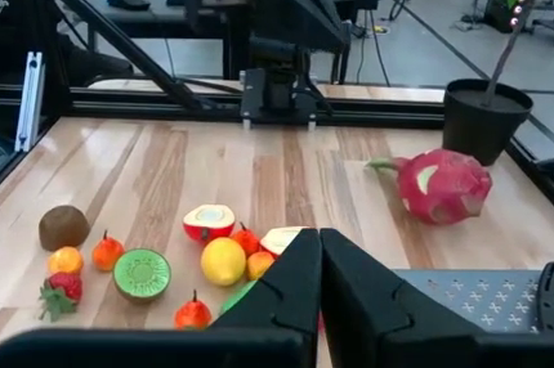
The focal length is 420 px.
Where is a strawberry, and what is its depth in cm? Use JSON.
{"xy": [61, 292], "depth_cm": 36.2}
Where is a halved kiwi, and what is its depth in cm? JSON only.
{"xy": [141, 269], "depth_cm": 38.3}
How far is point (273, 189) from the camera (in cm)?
55.2
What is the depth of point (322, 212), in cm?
51.7
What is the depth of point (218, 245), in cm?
40.7
